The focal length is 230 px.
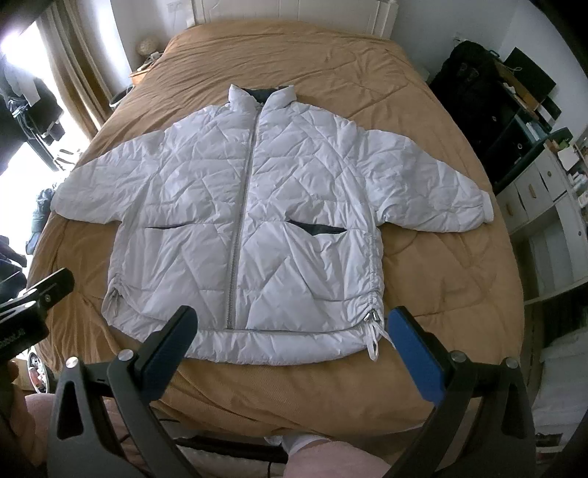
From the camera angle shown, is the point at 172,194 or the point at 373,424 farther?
the point at 172,194

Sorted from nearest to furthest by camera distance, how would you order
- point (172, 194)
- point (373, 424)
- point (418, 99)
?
point (373, 424)
point (172, 194)
point (418, 99)

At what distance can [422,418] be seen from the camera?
0.983 ft

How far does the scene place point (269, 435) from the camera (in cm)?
30.6

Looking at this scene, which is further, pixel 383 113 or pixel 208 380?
pixel 383 113

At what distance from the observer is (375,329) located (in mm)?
365

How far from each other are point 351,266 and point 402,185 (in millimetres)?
236

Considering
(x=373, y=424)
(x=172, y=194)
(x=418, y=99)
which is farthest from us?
(x=418, y=99)

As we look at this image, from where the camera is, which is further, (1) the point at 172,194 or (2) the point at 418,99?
(2) the point at 418,99

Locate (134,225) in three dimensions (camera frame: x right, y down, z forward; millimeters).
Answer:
(-370, -47, 443)

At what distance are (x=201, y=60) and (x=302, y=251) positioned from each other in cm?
112.2

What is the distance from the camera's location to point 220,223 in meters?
0.451

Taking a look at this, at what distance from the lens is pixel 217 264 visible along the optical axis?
0.408 m

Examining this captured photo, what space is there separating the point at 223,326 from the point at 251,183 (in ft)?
1.025

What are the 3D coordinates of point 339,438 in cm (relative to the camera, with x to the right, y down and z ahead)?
(8.7, 35.4, 30.0)

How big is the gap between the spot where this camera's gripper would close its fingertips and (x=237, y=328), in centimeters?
28.4

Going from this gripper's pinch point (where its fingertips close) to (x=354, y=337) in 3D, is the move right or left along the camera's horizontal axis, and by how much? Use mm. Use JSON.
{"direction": "right", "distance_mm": 108}

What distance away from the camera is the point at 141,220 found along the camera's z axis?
449 millimetres

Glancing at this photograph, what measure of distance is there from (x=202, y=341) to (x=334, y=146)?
525mm

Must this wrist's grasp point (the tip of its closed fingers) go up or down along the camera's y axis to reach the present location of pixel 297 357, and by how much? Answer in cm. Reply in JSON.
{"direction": "down", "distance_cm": 15.0}

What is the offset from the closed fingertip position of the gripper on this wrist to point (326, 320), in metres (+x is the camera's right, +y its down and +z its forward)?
(0.058, 0.093, 0.247)

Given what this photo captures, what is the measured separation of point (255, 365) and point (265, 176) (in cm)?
39.7

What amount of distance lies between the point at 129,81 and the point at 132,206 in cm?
177.0

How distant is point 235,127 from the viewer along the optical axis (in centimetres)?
56.7

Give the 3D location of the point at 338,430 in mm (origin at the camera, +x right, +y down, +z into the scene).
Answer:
(84, 333, 303)

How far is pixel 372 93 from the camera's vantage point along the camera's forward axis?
69.6 centimetres

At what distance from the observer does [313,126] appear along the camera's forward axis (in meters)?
0.566
